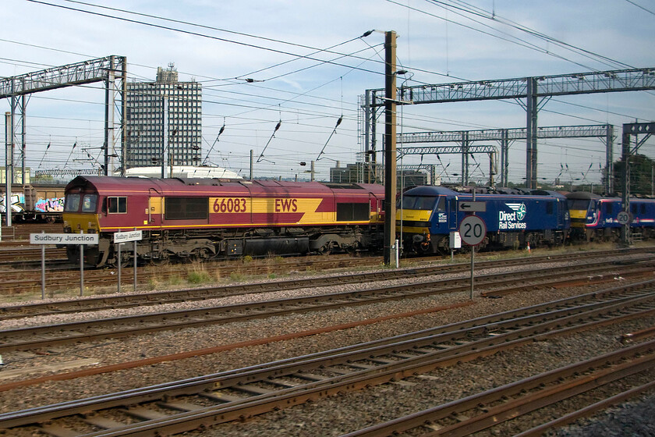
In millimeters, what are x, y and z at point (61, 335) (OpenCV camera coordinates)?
(-4926, 2171, 10641)

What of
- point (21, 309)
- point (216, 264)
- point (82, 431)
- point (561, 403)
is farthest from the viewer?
point (216, 264)

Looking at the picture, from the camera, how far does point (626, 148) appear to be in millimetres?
33719

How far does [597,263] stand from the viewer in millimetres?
23188

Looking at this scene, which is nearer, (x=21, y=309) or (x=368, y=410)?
(x=368, y=410)

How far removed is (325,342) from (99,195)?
12.8 m

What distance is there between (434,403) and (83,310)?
891 centimetres

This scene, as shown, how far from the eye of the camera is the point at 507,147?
53.5 meters

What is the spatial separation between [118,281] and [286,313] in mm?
6320

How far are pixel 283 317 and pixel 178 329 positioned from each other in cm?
235

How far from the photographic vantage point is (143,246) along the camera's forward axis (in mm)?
20812

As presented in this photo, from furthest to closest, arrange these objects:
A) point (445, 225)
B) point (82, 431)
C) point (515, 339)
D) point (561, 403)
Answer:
point (445, 225) → point (515, 339) → point (561, 403) → point (82, 431)

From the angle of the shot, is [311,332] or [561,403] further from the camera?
[311,332]

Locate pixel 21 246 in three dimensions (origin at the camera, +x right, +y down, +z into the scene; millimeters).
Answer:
(-15481, 1400, 29094)

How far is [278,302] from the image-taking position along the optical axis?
13672 mm

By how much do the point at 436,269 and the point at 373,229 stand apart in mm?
7408

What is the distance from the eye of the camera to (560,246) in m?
34.0

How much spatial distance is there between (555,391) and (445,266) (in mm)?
14204

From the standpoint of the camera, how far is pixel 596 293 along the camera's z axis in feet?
50.3

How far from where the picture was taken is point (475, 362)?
9133mm

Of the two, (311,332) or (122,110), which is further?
(122,110)

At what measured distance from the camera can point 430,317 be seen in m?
12.7

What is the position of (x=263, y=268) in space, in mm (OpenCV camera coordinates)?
(-2360, 1839, 21359)
